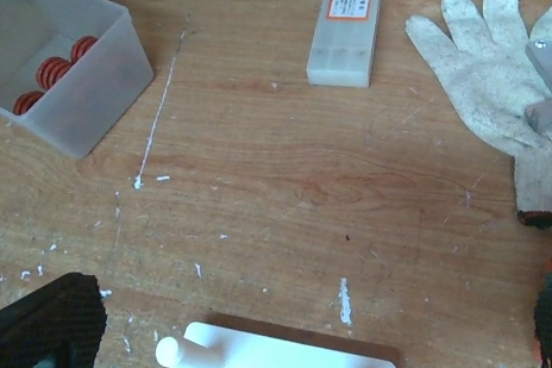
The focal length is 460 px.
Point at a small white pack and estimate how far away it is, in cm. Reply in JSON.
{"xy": [343, 35], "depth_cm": 36.6}
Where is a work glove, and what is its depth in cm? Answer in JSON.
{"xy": [521, 106], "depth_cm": 32.6}
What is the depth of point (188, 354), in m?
0.212
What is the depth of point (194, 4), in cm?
43.4
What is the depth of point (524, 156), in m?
0.301
